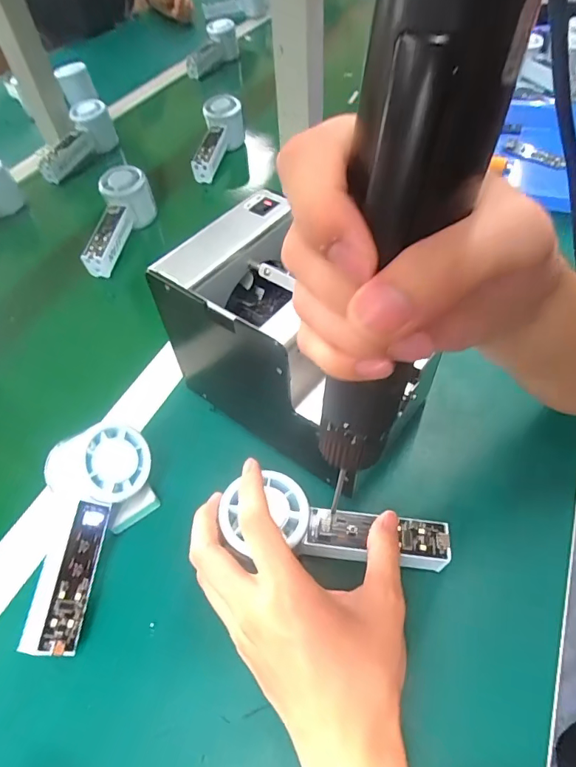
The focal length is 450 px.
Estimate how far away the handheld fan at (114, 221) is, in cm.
57.5
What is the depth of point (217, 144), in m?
0.66
